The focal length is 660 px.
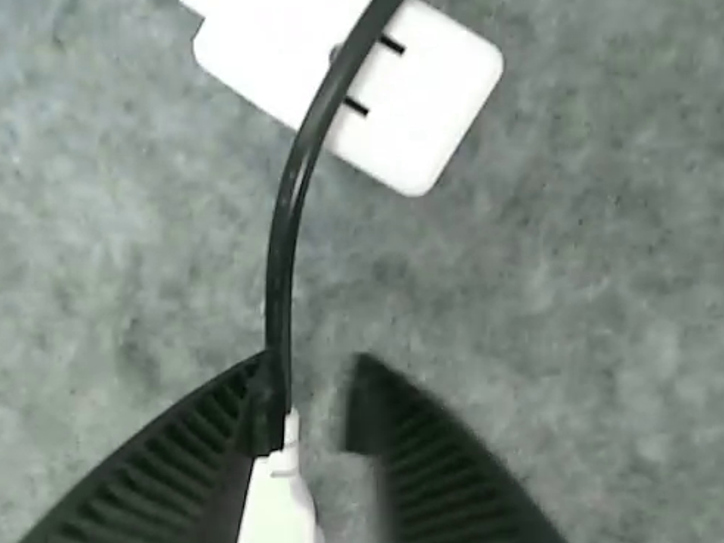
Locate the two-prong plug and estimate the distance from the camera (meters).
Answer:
(278, 517), 0.157 meters

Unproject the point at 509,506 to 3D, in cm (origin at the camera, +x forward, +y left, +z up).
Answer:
(9.0, -2.0, -3.1)

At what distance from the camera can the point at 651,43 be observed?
0.466 feet

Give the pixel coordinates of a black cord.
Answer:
[284,230]

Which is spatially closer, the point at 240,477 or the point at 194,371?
the point at 240,477

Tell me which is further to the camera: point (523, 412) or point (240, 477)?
point (523, 412)

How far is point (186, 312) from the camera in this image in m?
0.146

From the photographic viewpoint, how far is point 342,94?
116 mm

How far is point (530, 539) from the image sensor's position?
0.276ft

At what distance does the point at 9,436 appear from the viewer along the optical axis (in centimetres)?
14.9

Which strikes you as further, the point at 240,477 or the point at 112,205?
the point at 112,205

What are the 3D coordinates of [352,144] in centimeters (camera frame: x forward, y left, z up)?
(12.0, 0.2, 2.3)

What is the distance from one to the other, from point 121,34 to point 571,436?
0.135 metres

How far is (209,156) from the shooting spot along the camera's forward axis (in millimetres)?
139

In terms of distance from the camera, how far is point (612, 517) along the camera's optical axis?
0.169 m

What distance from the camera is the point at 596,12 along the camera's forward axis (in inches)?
5.49

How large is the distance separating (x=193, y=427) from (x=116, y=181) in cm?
6.0

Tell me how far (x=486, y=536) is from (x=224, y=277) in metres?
0.082

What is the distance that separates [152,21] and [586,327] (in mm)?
116
